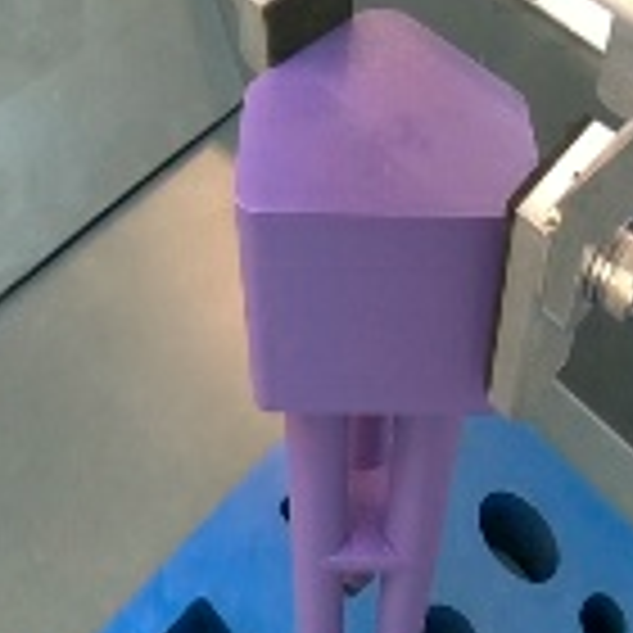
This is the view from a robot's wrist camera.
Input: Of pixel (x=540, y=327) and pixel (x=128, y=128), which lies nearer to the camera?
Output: That's pixel (x=540, y=327).
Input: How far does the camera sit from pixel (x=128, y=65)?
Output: About 0.536 m from the camera.
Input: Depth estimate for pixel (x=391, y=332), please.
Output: Maybe 0.126 m.
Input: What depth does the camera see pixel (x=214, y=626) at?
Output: Close to 0.349 m.
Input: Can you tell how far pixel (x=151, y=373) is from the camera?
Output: About 0.467 m.
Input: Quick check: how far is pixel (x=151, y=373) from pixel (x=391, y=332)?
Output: Just about 0.362 m.
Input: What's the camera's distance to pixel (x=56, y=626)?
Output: 0.385 m or so.
